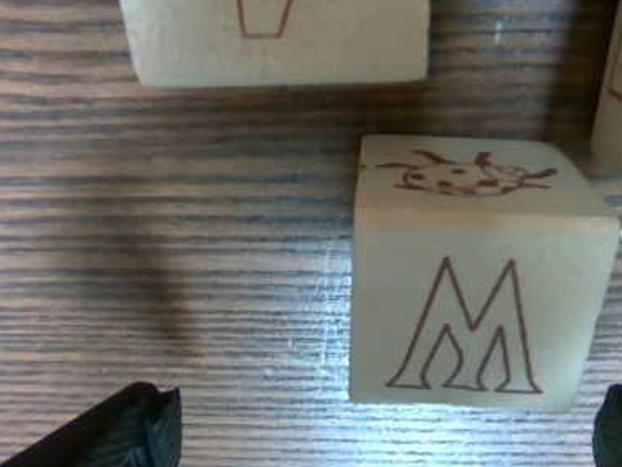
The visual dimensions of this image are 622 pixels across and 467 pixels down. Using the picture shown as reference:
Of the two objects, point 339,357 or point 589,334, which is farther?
point 339,357

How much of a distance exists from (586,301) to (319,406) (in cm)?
6.9

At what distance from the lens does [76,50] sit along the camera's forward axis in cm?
8.7

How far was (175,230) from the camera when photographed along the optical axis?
3.93 inches

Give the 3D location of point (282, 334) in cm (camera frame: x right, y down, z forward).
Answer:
(-0.5, 2.0, 10.8)

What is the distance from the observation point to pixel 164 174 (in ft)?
0.312

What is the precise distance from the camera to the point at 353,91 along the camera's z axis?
0.275 feet

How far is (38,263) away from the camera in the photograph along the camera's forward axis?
4.22 inches

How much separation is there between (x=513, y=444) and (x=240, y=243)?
0.074 meters

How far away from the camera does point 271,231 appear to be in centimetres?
9.7

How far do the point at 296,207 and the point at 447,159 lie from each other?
0.098 ft

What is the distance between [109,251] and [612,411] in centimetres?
9.3

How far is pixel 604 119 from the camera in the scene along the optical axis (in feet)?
0.243

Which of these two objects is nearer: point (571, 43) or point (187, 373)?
point (571, 43)

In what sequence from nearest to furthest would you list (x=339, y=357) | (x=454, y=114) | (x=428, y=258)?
(x=428, y=258)
(x=454, y=114)
(x=339, y=357)

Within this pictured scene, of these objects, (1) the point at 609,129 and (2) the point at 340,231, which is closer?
(1) the point at 609,129

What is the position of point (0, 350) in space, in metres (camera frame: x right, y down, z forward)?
(-0.064, 0.024, 0.119)

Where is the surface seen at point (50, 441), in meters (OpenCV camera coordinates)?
(-0.034, 0.027, 0.075)

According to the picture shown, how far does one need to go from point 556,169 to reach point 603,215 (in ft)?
0.049

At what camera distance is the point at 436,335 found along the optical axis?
0.220 feet

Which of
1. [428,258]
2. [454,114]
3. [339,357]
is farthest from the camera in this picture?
[339,357]

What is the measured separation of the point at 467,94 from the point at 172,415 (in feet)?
0.264

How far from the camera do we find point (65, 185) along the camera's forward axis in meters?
0.099
